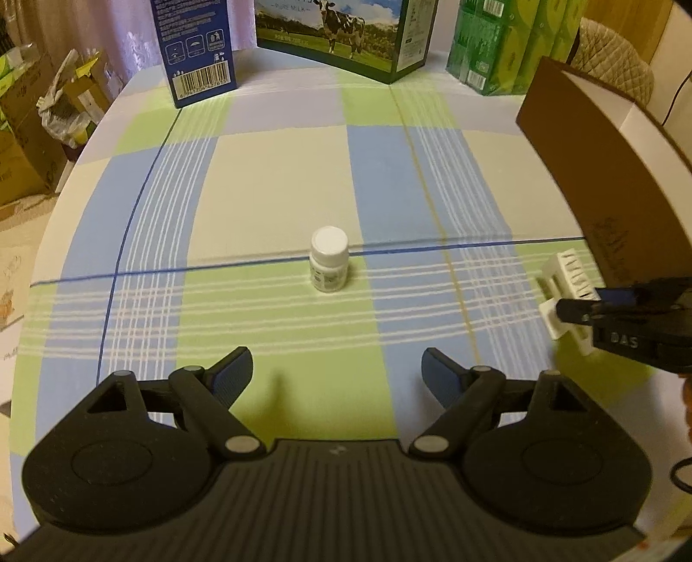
**Could you tell me the width of the small white-lidded jar at (330, 241)?
(A) 0.026 meters
(B) 0.015 meters**
A

